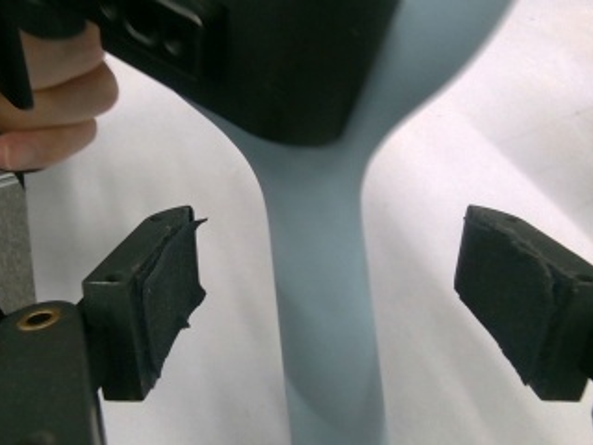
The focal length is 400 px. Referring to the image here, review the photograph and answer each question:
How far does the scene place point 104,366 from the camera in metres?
0.071

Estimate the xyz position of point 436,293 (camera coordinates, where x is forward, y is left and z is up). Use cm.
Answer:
(19.1, -6.7, -3.4)

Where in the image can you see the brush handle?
(321,306)

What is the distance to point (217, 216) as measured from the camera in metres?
0.216

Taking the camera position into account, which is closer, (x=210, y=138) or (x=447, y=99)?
(x=210, y=138)

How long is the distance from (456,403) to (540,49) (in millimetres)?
296

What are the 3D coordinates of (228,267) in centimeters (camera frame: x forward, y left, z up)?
(19.7, 3.3, -2.2)

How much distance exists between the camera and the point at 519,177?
0.238m

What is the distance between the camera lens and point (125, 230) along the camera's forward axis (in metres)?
0.208

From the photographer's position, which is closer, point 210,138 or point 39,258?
point 39,258

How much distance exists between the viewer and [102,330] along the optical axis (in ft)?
0.230

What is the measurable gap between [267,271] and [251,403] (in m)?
0.061

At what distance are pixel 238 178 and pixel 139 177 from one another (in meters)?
0.056

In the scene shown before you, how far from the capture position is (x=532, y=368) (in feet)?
0.262

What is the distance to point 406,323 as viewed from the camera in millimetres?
183

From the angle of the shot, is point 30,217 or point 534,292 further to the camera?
point 30,217

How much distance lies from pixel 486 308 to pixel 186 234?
2.89 inches

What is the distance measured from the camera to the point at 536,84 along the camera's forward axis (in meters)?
0.293
